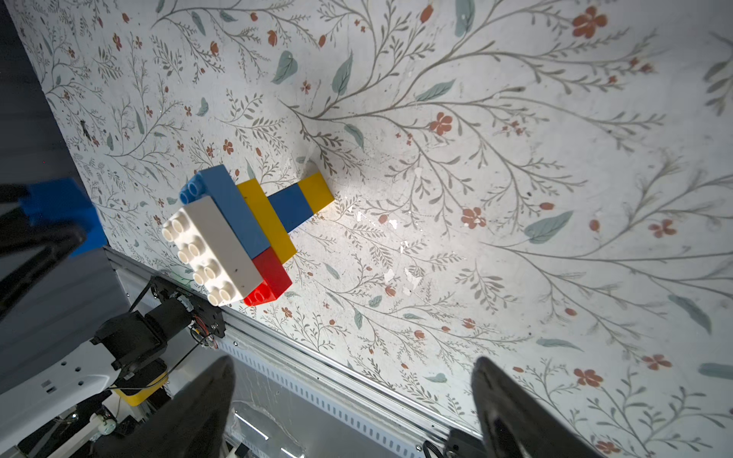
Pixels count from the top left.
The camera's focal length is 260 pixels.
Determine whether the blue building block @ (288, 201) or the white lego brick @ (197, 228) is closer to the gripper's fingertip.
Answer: white lego brick
